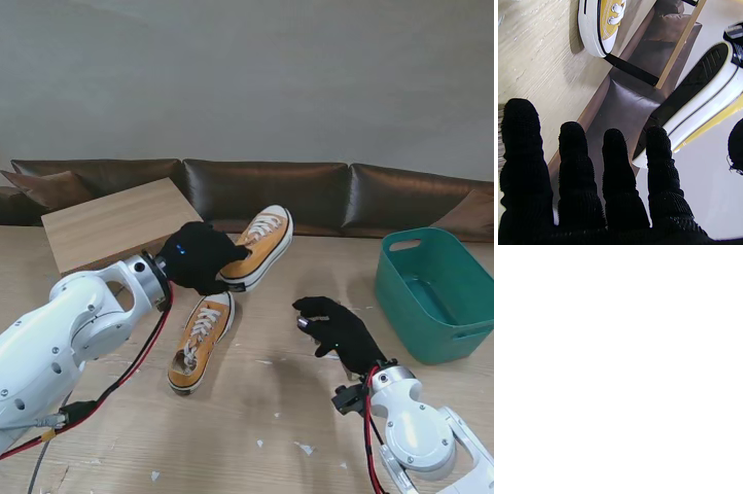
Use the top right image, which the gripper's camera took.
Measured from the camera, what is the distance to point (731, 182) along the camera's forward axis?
1.772 ft

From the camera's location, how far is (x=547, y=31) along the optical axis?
0.227 meters

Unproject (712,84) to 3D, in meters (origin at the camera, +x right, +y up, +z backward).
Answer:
(0.095, 0.039, -0.197)

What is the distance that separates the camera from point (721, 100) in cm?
20.7

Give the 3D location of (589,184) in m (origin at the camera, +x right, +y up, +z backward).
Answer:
(-0.015, -0.029, -0.087)

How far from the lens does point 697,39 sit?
71.1 cm

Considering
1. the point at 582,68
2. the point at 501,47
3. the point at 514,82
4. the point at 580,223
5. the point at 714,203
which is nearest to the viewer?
the point at 580,223

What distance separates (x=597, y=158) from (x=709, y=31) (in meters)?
0.652

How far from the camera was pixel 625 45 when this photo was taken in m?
0.637

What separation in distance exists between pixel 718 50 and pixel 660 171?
15.5 cm

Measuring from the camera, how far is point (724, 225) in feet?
1.634

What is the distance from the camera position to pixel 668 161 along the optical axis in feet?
0.358

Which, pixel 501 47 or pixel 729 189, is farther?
pixel 729 189

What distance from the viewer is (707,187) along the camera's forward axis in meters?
0.529

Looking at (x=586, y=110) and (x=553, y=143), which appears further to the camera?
(x=586, y=110)

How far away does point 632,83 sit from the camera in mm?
612

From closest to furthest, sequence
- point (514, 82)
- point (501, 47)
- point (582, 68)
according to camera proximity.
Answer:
point (501, 47) < point (514, 82) < point (582, 68)

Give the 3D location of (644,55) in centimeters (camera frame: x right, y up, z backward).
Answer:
(8.3, 23.6, -66.1)

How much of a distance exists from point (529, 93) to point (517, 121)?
7.80 inches

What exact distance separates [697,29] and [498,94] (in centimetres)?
75.9

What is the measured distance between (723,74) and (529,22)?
0.681 ft

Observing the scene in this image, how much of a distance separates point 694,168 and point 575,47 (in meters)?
0.453

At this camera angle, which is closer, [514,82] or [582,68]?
[514,82]
